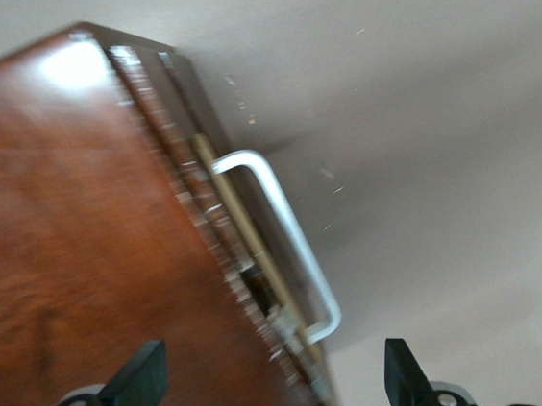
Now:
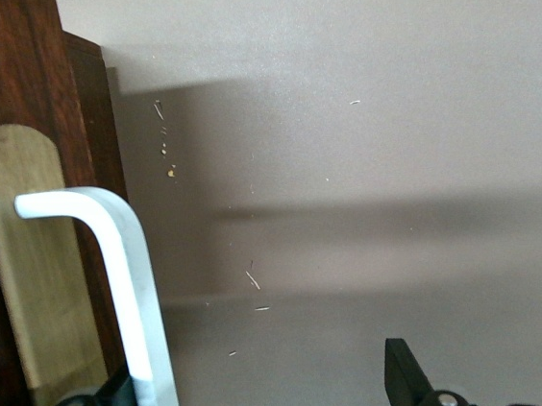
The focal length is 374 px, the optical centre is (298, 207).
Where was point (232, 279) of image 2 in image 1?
[313, 177]
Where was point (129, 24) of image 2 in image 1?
[190, 23]
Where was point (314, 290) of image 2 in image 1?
[367, 164]
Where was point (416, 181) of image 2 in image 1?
[411, 70]
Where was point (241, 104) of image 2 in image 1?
[287, 56]
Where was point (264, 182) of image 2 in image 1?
[317, 104]
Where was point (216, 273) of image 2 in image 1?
[302, 177]
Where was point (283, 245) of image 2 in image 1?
[340, 142]
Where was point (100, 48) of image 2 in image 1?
[173, 48]
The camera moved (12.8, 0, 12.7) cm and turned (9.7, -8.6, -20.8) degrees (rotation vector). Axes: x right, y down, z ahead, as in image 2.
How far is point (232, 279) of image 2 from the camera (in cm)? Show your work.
In image 1: (313, 177)
Lens distortion: small
Corrected for the turn = (313, 177) rotated by (-9.7, 8.6, 20.8) degrees = (367, 257)
Shift in x = 367 - 232 = 135 px
Pixels from centre = 367 - 298 = 69 px
Depth = (focal length * move right - pixels from centre * move ahead) / shift = (374 * 12.8 - 69 * 12.7) / 135 = (4787.2 - 876.3) / 135 = 3910.9 / 135 = 29.0 cm
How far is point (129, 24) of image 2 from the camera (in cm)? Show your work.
In image 1: (190, 23)
Lens distortion: small
Corrected for the turn = (190, 23) rotated by (-9.7, 8.6, 20.8) degrees = (308, 84)
Shift in x = 308 - 129 = 179 px
Pixels from centre = 308 - 298 = 10 px
Depth = (focal length * move right - pixels from centre * move ahead) / shift = (374 * 12.8 - 10 * 12.7) / 179 = (4787.2 - 127) / 179 = 4660.2 / 179 = 26.0 cm
